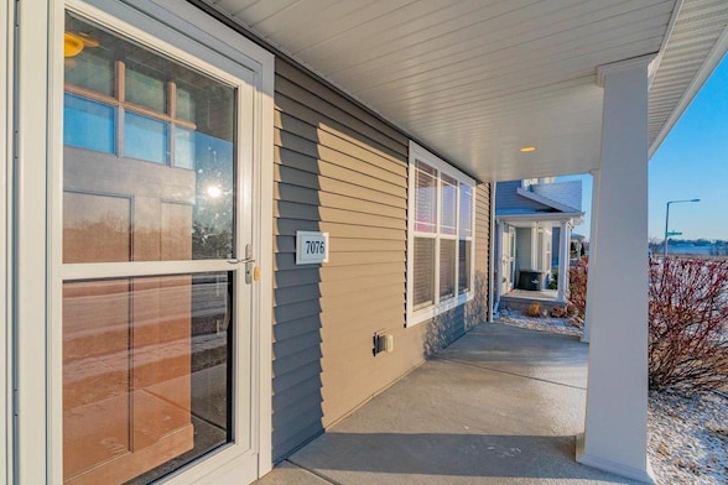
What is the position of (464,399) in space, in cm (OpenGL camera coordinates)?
(90, -140, -321)

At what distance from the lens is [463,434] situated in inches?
102

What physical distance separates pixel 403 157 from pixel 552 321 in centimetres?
561

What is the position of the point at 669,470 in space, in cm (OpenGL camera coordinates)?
(196, -147, -234)

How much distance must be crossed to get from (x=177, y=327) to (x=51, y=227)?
71 centimetres

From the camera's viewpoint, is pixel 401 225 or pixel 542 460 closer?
pixel 542 460

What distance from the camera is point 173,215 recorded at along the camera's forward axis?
165cm

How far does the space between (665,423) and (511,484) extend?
1953 mm

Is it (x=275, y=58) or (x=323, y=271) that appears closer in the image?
(x=275, y=58)

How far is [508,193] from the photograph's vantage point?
32.0ft

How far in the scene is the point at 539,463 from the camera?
2.28 m

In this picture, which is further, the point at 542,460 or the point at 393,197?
the point at 393,197

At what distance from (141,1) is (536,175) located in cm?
578

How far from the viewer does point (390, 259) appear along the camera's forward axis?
3534 mm

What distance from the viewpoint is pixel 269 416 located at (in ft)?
6.88

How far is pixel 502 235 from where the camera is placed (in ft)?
30.3

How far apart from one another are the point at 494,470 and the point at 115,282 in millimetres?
2331

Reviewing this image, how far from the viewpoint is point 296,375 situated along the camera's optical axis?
232 centimetres

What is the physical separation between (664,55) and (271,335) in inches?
116

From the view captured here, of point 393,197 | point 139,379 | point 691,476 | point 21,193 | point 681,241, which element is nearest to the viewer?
point 21,193

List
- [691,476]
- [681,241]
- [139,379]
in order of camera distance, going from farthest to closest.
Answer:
[681,241] → [691,476] → [139,379]

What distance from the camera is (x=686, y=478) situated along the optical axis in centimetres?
227

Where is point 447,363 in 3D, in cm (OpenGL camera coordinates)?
(98, -143, -423)
